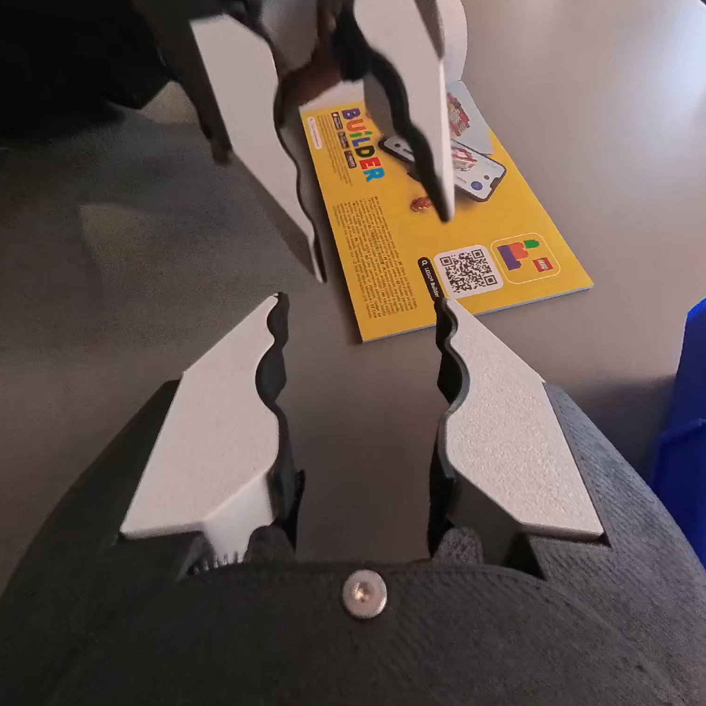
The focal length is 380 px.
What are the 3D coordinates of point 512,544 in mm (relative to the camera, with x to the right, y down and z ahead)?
(27, 32, 65)

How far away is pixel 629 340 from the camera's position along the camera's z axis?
0.592 feet

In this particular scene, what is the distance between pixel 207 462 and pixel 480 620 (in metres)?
0.052

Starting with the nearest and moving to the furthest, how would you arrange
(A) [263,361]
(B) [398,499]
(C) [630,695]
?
(C) [630,695] → (A) [263,361] → (B) [398,499]

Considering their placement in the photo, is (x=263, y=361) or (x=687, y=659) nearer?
(x=687, y=659)

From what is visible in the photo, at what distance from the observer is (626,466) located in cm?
7.3

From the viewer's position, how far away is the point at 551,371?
0.581ft

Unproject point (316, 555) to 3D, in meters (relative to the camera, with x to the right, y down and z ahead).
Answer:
(-0.014, 0.079, 0.153)

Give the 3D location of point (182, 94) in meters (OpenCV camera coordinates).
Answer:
(-0.137, -0.211, 0.300)

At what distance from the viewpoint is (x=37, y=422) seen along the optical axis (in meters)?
0.187

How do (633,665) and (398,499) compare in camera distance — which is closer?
(633,665)

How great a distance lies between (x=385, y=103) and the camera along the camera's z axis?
17.5cm

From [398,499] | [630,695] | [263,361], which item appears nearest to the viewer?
[630,695]

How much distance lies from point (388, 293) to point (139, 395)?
0.442ft

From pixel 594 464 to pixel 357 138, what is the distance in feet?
0.845

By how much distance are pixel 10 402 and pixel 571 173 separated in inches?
13.38

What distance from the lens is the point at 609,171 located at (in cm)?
22.9

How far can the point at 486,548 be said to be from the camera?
69 mm

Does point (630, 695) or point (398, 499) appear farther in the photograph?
point (398, 499)

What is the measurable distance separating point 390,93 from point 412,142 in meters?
0.022

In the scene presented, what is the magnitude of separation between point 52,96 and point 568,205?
0.352 meters

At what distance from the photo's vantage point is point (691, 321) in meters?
0.150

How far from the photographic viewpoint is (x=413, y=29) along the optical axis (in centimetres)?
14.2
